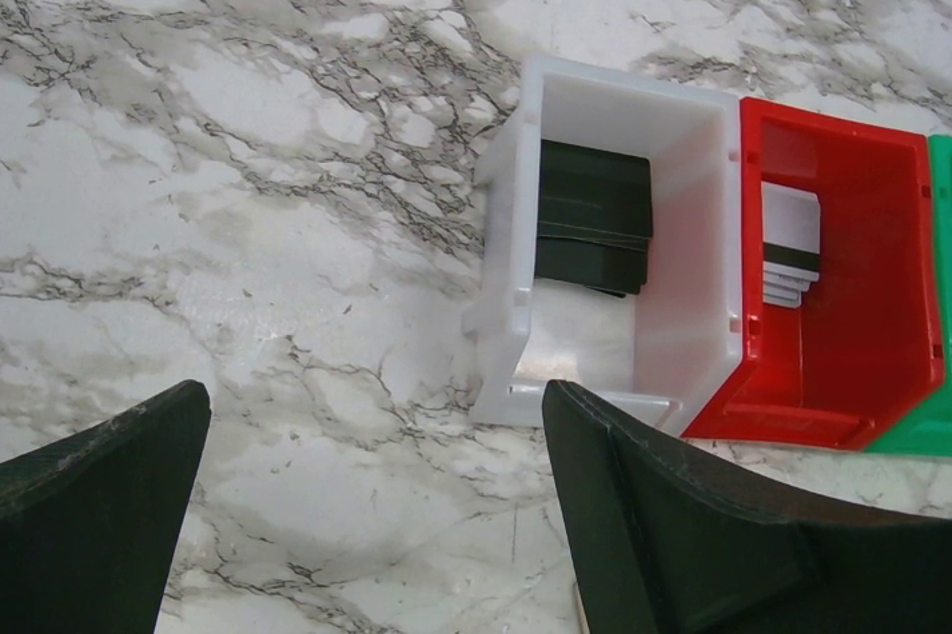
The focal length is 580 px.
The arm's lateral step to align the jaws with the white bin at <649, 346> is 15.1 centimeters to the right.
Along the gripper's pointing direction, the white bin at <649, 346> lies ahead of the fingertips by 12.3 centimeters.
